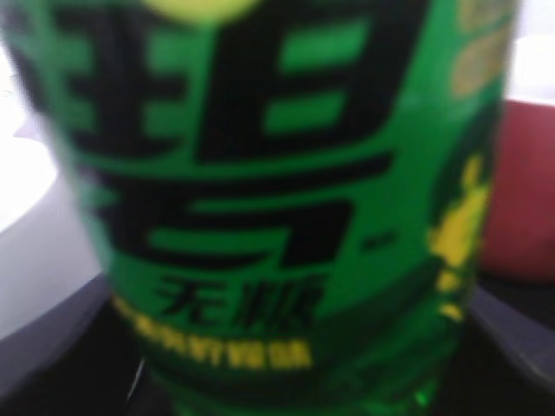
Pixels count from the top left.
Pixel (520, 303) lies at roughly 19.7 centimetres from the camera.
